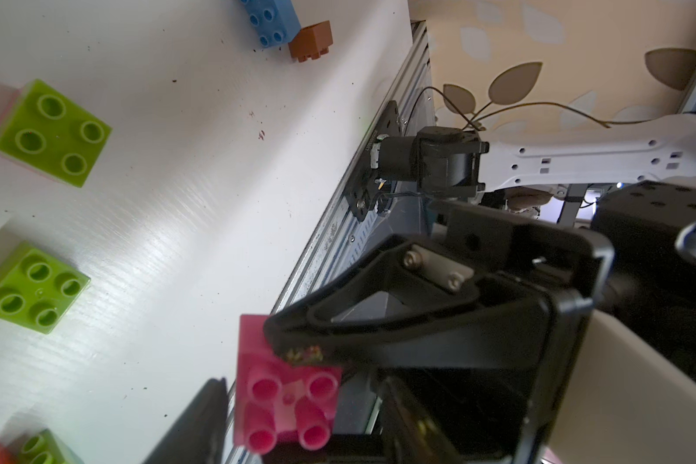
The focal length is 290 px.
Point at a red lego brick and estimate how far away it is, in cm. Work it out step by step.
Location: (310, 43)
Edge pixels: (290, 50), (332, 36)
Span in the image = √((332 - 290)² + (50 - 36)²) = 44 px
Physical span ≈ 4.2 cm
Distance = focal length × physical span / span in the image = 290 × 4.2 / 44 = 27.7 cm
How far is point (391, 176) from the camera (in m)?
0.43
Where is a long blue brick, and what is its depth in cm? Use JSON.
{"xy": [275, 19], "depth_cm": 23.3}
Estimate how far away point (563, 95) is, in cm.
57.1
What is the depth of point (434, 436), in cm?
6.9
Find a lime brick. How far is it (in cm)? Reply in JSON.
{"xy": [33, 287], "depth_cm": 14.4}
